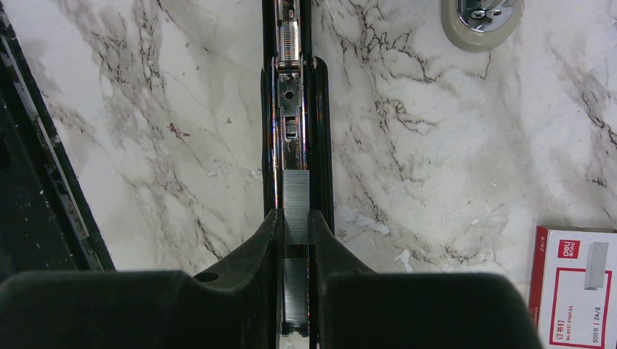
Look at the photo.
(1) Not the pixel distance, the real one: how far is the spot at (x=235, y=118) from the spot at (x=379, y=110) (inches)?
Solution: Around 3.3 in.
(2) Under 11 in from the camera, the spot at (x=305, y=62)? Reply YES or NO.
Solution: YES.
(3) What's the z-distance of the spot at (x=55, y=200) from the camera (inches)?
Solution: 8.2 in from the camera.
